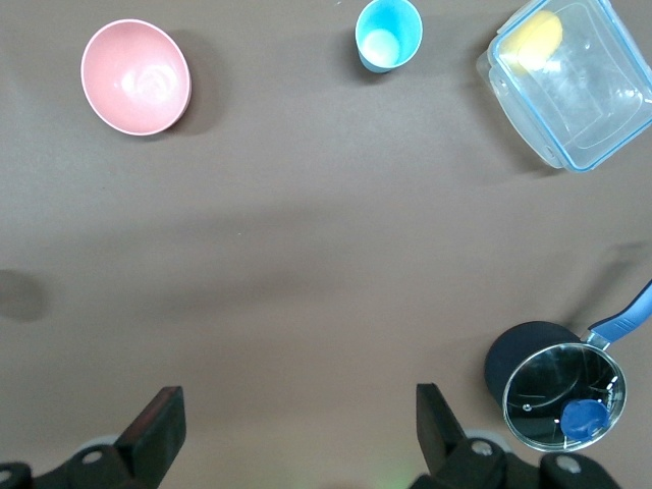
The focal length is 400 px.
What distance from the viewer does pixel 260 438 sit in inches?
26.27

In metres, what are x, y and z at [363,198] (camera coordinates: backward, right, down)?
(-0.569, 0.050, -0.069)

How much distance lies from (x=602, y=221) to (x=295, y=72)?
19.26 inches

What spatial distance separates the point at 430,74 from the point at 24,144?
0.576 meters

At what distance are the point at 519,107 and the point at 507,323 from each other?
32.3 cm

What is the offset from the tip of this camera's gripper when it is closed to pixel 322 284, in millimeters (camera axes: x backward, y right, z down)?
(-437, 1, -1)

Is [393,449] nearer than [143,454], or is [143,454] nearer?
[143,454]

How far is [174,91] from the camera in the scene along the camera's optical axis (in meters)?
0.524

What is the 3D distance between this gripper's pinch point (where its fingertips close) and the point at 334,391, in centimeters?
51.2

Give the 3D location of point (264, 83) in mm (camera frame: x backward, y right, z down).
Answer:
(-533, -87, -221)

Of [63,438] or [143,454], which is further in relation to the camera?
[63,438]

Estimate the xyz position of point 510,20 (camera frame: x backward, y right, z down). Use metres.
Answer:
(-0.467, 0.218, -0.269)

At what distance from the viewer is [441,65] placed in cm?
52.5

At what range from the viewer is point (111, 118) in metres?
0.507

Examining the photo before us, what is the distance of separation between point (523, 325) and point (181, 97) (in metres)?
0.597

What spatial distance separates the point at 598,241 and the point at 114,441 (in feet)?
2.164

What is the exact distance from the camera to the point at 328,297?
60.5cm

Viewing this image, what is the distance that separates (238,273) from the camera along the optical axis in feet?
1.961

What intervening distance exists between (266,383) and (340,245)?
0.262m

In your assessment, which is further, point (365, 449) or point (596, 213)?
point (365, 449)

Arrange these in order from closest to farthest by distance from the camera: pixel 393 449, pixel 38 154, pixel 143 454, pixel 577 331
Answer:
1. pixel 143 454
2. pixel 38 154
3. pixel 577 331
4. pixel 393 449

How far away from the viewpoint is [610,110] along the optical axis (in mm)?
487

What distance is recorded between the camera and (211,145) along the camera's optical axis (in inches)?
21.79

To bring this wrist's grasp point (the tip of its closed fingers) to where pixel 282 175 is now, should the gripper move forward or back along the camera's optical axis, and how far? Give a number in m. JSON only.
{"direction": "forward", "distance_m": 0.399}

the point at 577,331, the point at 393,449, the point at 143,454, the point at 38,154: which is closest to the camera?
the point at 143,454

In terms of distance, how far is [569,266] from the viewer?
0.589 meters

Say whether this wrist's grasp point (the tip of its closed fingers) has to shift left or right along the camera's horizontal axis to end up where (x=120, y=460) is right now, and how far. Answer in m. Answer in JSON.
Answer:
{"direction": "left", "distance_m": 0.044}
